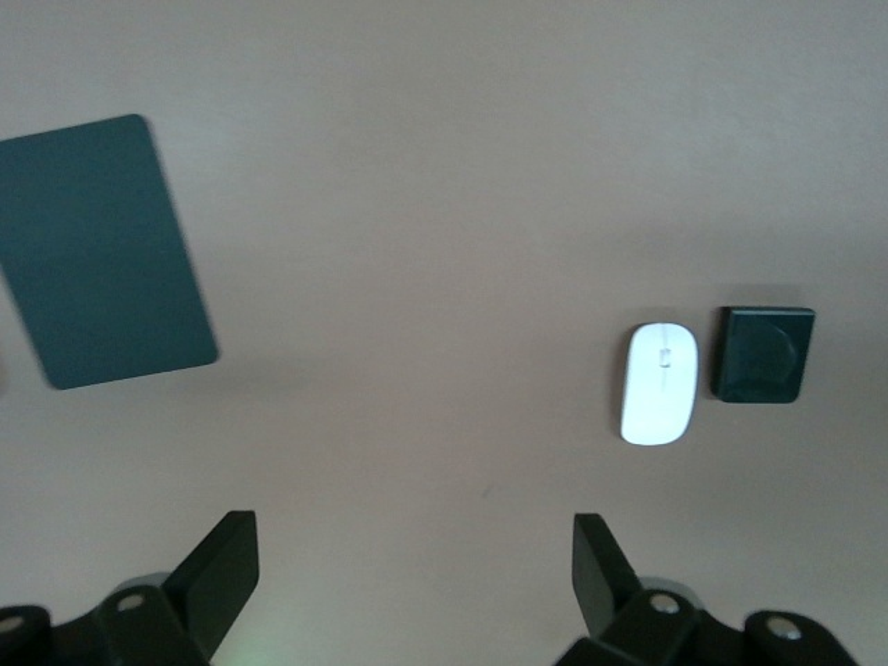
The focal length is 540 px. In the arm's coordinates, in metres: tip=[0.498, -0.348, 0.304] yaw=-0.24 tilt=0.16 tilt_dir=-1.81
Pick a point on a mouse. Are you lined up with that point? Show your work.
Mouse: at (658, 382)
Going straight down, the gripper lands at: (436, 323)
Gap right in the image ~ 0.187 m
Gap up in the image ~ -0.049 m
Image right, in the arm's axes = (cos(yaw), sin(yaw)) = (cos(-0.24), sin(-0.24)) = (0.971, -0.238)
Image up, in the arm's axes = (-sin(yaw), cos(yaw)) = (0.238, 0.971)
Move = gap right * image right + gap up * image up = 0.187 * (0.971, -0.238) + (-0.049) * (0.238, 0.971) = (0.170, -0.092) m
New position = tip + move = (0.498, -0.348) + (0.170, -0.092) = (0.668, -0.440) m
Length of the move = sqrt(0.170**2 + (-0.092)**2) = 0.193 m
Lined up (within 0.02 m)? 0.193 >= 0.02, so no
